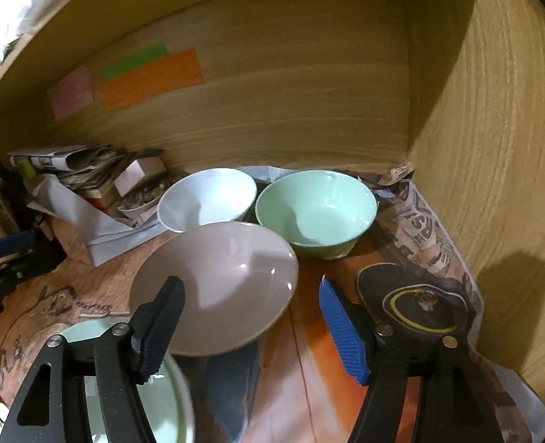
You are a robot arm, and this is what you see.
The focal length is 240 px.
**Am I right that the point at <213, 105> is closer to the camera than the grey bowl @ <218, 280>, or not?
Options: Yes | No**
No

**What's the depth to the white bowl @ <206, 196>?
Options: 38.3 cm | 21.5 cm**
38.3 cm

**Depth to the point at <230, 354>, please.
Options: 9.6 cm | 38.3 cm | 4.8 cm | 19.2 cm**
19.2 cm

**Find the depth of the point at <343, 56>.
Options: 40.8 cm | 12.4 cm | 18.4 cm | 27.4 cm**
27.4 cm

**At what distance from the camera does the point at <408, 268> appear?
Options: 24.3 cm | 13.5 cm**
24.3 cm

